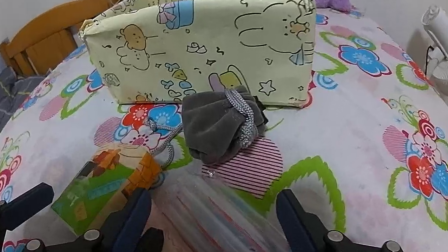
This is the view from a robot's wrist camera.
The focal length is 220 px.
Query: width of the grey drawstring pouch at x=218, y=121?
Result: approx. 55 millimetres
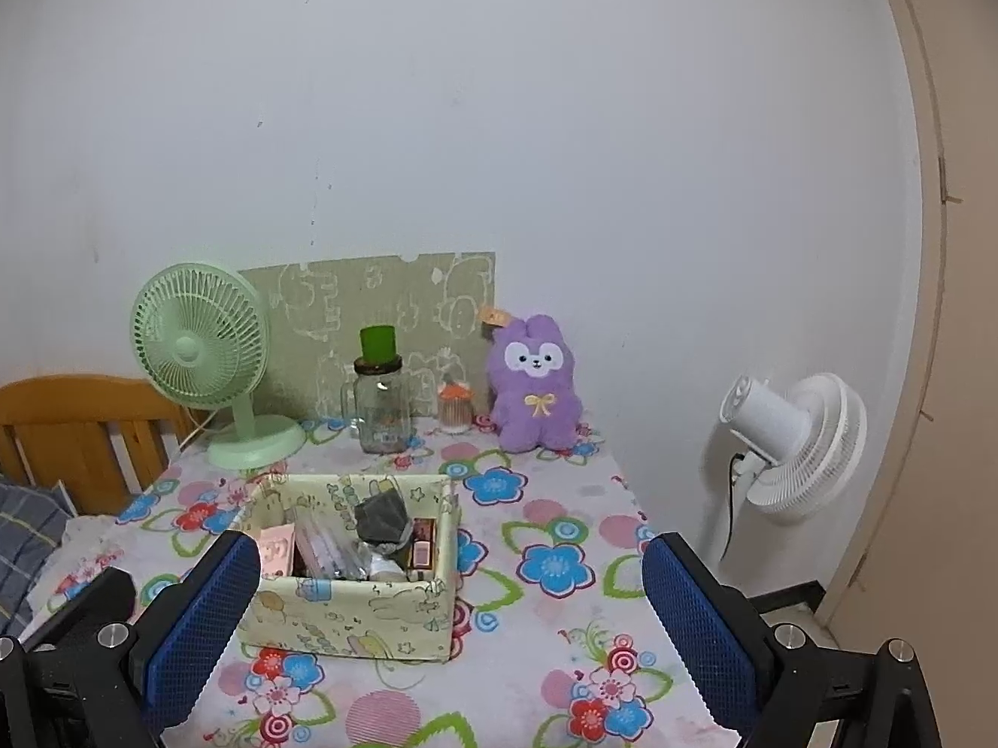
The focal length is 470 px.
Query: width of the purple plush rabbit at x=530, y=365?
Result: approx. 122 millimetres
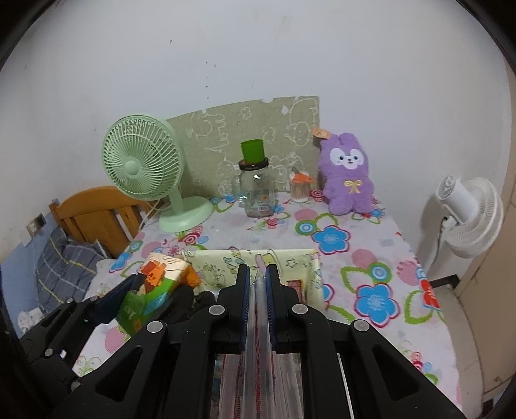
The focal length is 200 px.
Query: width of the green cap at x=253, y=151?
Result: approx. 47 millimetres
